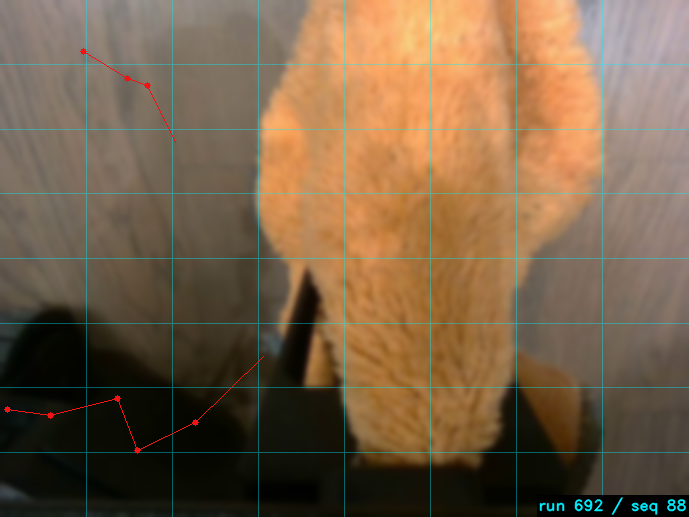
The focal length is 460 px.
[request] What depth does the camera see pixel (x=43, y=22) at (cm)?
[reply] 40.5 cm
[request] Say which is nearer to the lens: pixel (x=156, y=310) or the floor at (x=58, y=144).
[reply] the floor at (x=58, y=144)
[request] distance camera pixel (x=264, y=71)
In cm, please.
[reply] 42.0 cm
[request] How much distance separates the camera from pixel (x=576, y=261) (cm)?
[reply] 48.9 cm
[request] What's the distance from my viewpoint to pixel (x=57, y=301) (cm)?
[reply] 52.4 cm
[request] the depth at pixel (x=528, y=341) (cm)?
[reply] 53.1 cm
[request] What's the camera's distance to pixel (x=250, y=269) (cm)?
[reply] 50.2 cm
